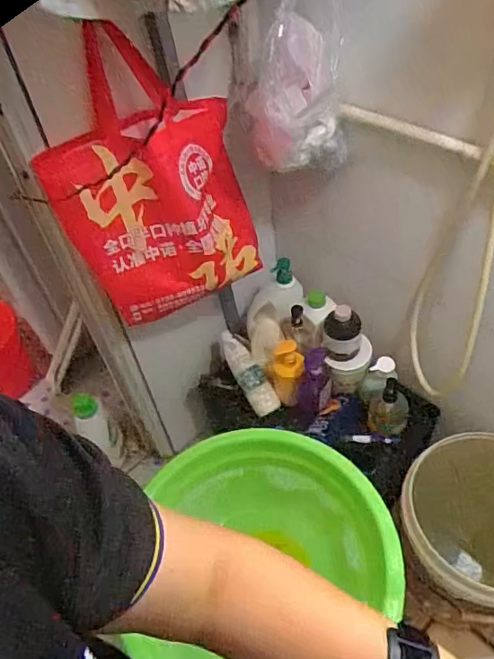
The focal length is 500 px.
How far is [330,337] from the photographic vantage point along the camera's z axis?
1.123 meters

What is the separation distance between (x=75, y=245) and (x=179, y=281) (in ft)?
0.636

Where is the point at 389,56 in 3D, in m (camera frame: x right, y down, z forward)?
(0.225, -0.432, 0.794)

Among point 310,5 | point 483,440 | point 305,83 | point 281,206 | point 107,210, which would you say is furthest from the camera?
point 281,206

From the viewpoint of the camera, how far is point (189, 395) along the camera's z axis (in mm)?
1331

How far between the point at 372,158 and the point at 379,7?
257mm

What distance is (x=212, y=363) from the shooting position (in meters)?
1.287

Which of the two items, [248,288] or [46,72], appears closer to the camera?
[46,72]

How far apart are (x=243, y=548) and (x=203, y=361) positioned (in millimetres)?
955

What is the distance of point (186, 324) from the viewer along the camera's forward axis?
1.281 meters

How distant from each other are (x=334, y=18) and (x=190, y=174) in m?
0.316

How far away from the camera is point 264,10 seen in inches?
26.24

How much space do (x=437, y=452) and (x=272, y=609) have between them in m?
0.810

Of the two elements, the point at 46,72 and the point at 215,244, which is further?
the point at 215,244

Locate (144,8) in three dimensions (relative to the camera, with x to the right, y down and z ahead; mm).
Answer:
(-123, -384, 603)

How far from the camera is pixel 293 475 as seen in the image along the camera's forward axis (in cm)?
84.0

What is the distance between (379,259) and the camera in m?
1.121

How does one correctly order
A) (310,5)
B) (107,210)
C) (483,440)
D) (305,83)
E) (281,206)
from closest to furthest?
(310,5)
(305,83)
(107,210)
(483,440)
(281,206)

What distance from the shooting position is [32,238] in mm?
1311

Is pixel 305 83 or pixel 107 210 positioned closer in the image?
pixel 305 83

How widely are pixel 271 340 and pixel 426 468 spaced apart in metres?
0.451

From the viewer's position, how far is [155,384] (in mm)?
1332

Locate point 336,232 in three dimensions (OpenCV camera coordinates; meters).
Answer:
(0.198, -0.215, 1.113)
